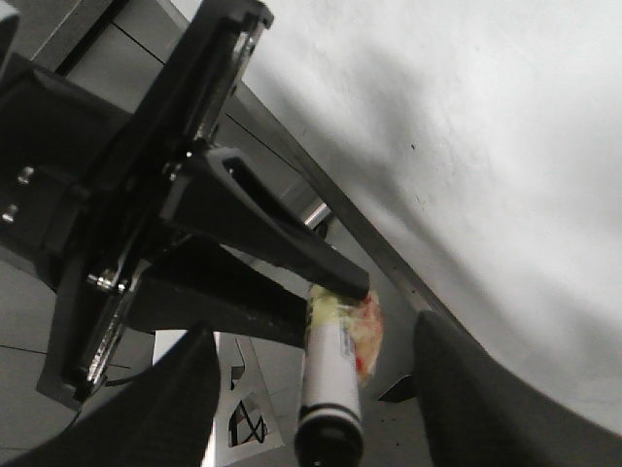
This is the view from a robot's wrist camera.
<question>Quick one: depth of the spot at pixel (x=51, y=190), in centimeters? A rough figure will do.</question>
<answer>14</answer>
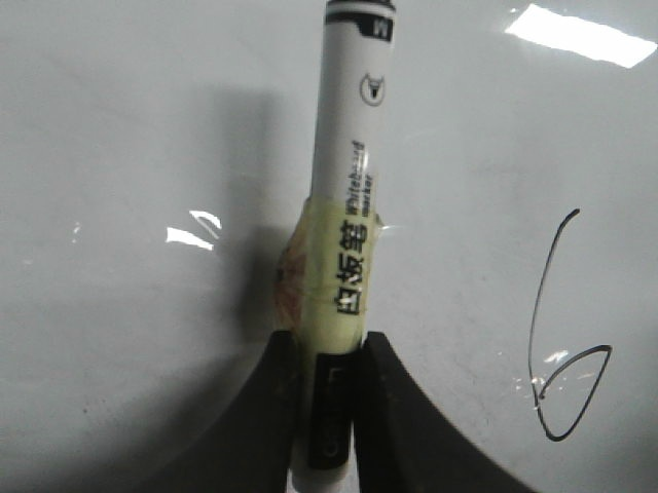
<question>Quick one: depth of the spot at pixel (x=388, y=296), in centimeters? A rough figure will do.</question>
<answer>17</answer>
